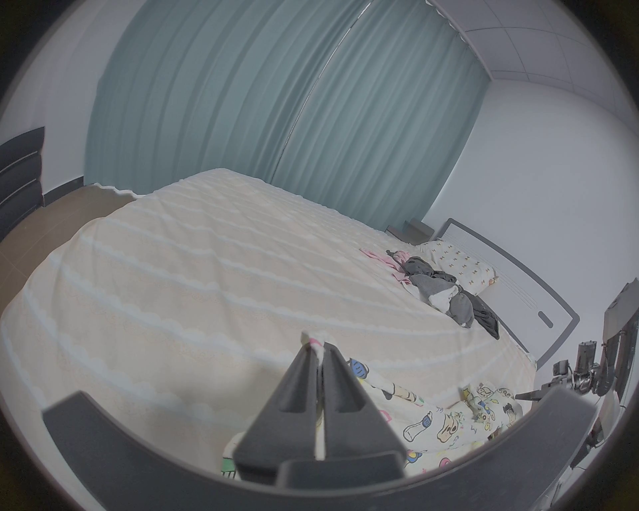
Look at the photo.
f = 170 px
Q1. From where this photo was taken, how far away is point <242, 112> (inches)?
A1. 34.9 in

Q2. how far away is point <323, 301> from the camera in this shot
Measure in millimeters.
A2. 316 mm

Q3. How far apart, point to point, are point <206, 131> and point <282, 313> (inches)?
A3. 52.1 in

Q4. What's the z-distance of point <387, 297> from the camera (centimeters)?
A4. 43.7 cm

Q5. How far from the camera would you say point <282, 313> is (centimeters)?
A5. 24.9 cm

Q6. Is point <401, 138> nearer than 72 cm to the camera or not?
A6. no

